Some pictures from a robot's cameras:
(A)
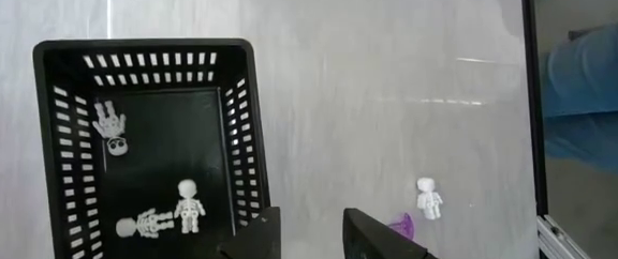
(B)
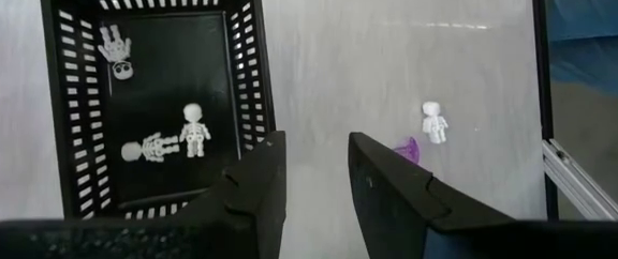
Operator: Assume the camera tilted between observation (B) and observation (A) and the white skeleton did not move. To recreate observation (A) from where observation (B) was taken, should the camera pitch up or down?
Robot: up
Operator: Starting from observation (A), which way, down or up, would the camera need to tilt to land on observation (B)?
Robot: down
